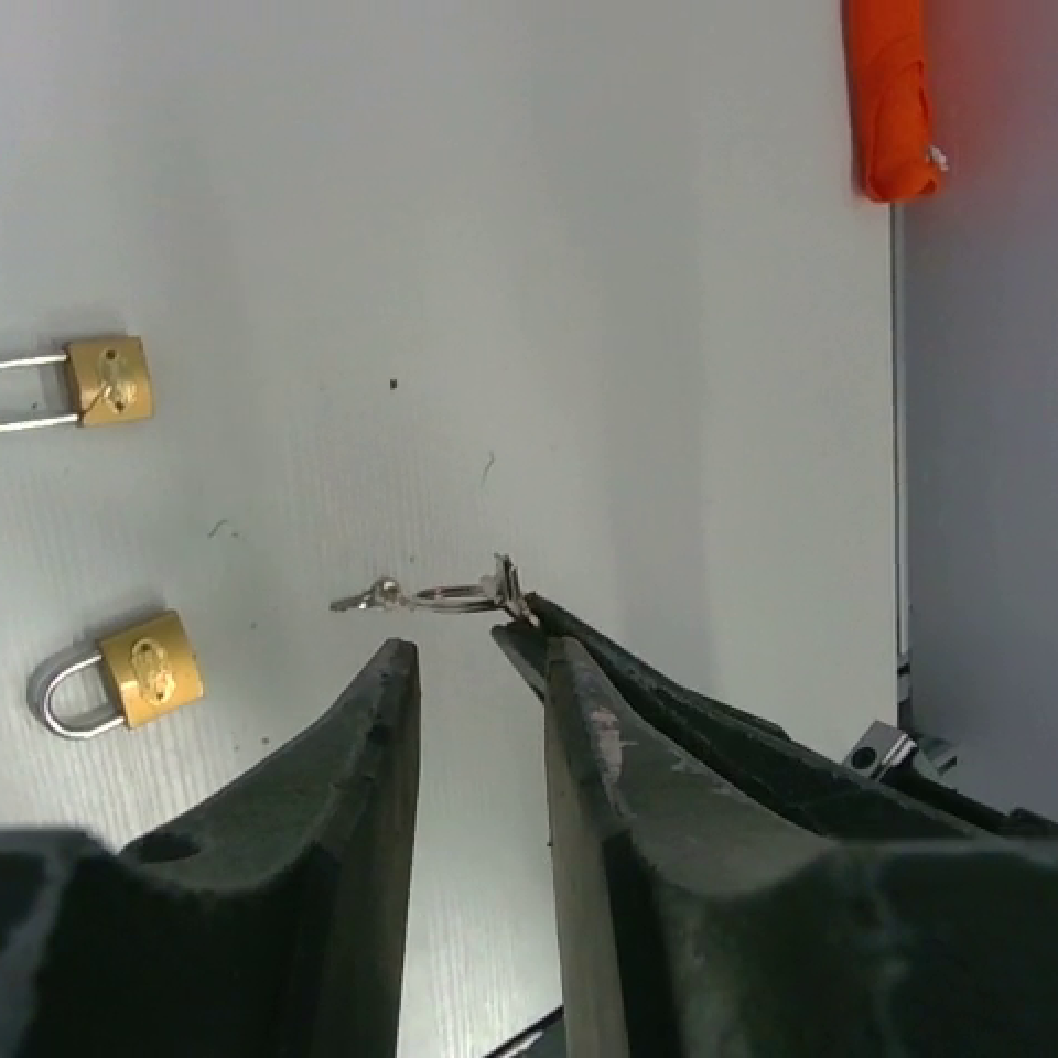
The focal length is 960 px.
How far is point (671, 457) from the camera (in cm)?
54.2
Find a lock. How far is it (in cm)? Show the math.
Pixel: (144, 660)
Endpoints: (98, 642), (132, 726)
Apparent size = sqrt((132 - 98)**2 + (726 - 642)**2) = 91 px
Actual size ~ 3.4 cm
Distance = focal length * actual size / apparent size = 960 * 3.4 / 91 = 35.9 cm
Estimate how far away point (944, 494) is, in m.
0.764
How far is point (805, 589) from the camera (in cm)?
64.2
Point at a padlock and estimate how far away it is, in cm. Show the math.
Pixel: (111, 386)
Endpoints: (33, 356), (41, 426)
Apparent size = sqrt((41 - 33)**2 + (426 - 356)**2) = 70 px
Actual size ~ 2.4 cm
Distance = focal length * actual size / apparent size = 960 * 2.4 / 70 = 32.9 cm
